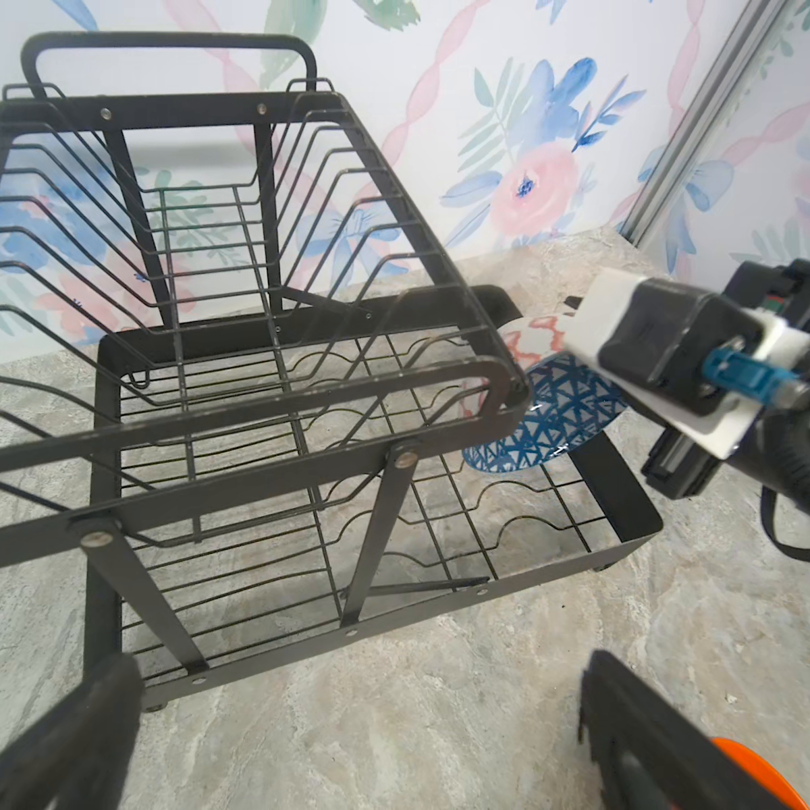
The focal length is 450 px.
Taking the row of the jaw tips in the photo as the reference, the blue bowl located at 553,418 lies above it.
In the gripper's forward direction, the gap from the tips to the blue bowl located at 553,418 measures 0.169m.
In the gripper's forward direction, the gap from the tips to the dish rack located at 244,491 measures 0.062m.
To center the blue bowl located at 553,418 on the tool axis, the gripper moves 0.112m right and 0.030m down.
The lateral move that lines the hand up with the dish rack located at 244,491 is 0.037m left.
